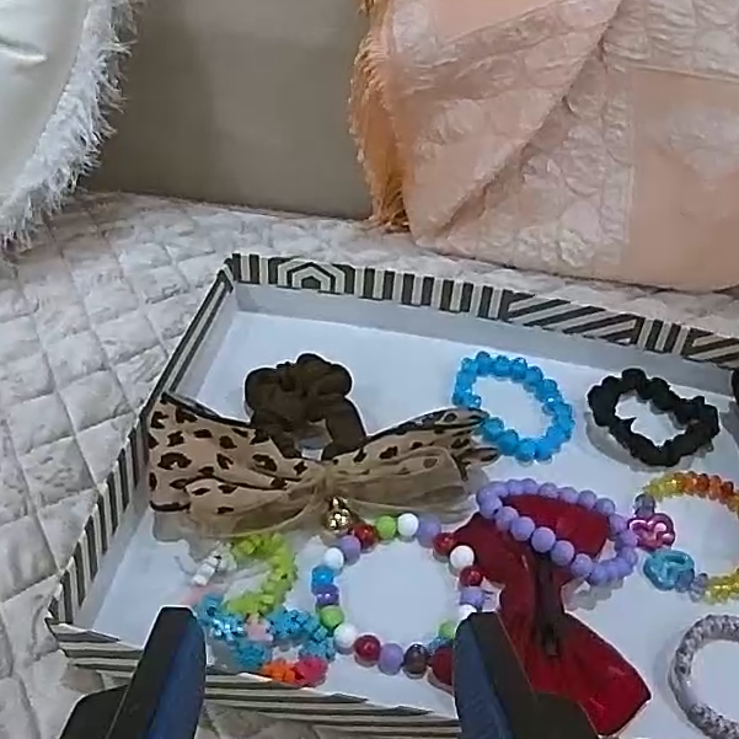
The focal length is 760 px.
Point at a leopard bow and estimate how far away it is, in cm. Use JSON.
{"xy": [214, 467], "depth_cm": 29.5}
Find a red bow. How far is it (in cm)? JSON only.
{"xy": [563, 657], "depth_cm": 25.9}
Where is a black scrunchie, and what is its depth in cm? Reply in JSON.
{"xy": [692, 412], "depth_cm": 35.2}
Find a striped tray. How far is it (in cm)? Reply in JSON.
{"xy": [269, 306], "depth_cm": 40.8}
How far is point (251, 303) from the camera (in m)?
0.408
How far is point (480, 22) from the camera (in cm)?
35.9
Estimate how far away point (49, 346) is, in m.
0.401
